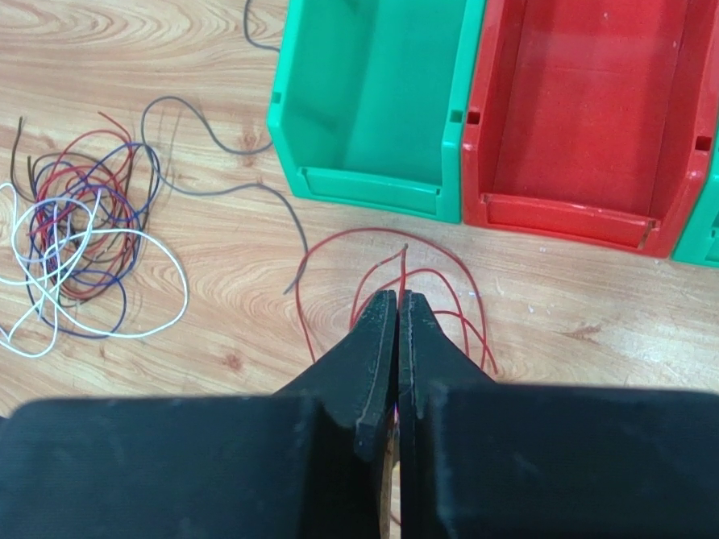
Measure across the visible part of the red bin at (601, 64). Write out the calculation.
Physical span ≈ 12.0 cm
Opposite edges: (475, 68), (718, 111)
Apparent span = √((718 − 475)² + (111 − 68)²) = 247 px
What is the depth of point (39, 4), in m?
0.481
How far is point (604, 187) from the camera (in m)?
0.330
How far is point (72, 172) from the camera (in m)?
0.462
